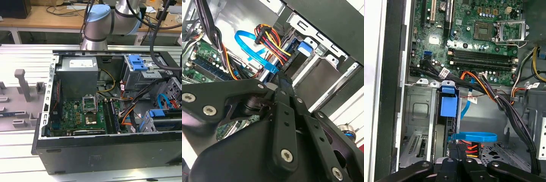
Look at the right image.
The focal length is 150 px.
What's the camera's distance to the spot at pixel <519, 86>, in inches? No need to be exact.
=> 15 inches
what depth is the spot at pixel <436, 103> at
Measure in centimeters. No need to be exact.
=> 21 centimeters
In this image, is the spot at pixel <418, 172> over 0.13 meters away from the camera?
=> no
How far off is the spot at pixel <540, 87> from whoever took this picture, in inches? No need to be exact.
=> 12 inches
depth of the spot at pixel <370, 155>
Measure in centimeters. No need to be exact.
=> 34 centimeters
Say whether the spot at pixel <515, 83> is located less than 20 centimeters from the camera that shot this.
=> no
